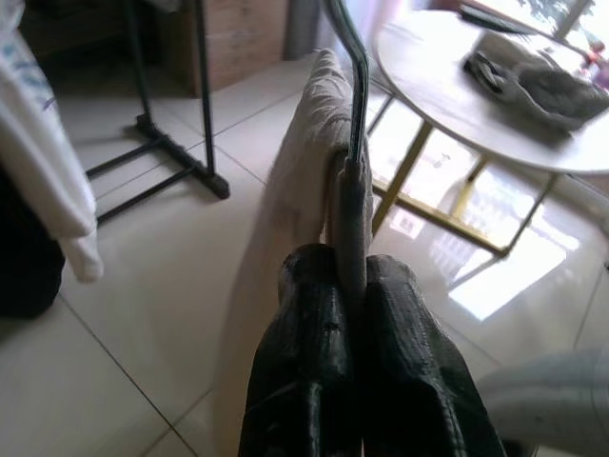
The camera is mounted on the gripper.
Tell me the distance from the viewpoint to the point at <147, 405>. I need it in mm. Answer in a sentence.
Seen from the camera, the point at <147, 405> lies at a depth of 725 millimetres.
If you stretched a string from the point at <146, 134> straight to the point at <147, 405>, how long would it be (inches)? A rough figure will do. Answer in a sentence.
Measured point to point, the point at <146, 134> and the point at <147, 405> are 28 inches apart.
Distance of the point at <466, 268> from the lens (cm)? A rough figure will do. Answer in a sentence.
The distance between the lens and the point at <466, 268> is 100 centimetres.
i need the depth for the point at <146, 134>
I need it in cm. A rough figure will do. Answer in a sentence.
The camera sees the point at <146, 134> at a depth of 107 centimetres.
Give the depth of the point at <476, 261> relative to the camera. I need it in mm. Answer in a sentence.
Measured from the camera, the point at <476, 261> is 1018 millimetres away.
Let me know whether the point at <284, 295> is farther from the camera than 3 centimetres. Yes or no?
yes
